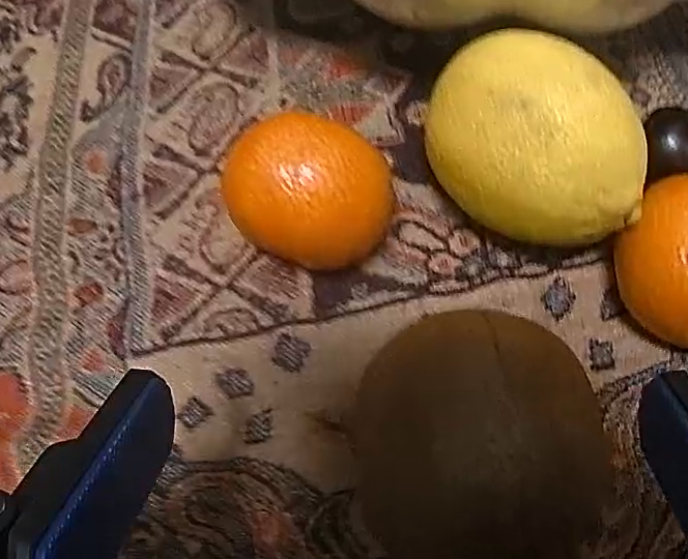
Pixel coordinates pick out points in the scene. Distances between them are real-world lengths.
How far is the spot at (x=434, y=464) to the spot at (x=253, y=141)? Tell me briefly. About 0.090 metres apart.
distance camera the spot at (x=46, y=266)
Tell me briefly. About 0.194 metres from the camera.
I want the one farther from the camera, the spot at (x=218, y=420) or the spot at (x=434, y=464). Tell me briefly. Farther: the spot at (x=218, y=420)
If you stretched a string from the spot at (x=535, y=355) straight to the spot at (x=0, y=245), how long would it be? Tell me briefly. I'd say 0.176 metres.
Which is farther out, the spot at (x=253, y=141) or the spot at (x=0, y=245)? Tell me briefly. The more distant is the spot at (x=0, y=245).
